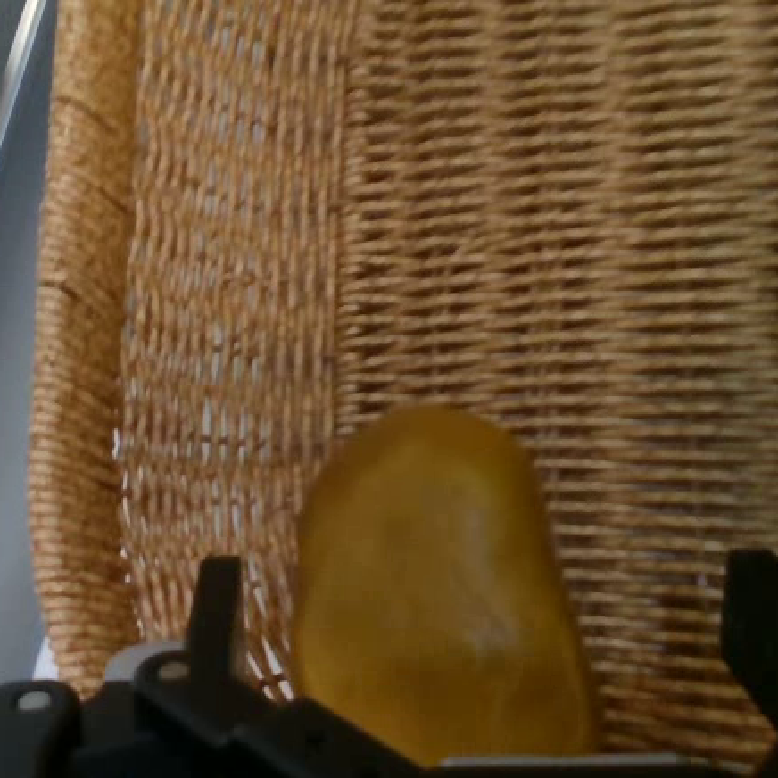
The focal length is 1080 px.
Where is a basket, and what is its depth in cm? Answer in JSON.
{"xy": [536, 202], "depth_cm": 26.8}
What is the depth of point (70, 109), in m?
0.24
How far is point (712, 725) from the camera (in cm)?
22.8
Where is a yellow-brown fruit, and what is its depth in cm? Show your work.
Location: (438, 639)
Edge pixels: (298, 593), (560, 576)
Apparent size = sqrt((560 - 298)^2 + (593 - 576)^2) = 263 px
Actual size: about 5.2 cm
Depth = focal length * actual size / apparent size = 1080 * 5.2 / 263 = 21.4 cm
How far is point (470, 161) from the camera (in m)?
0.28
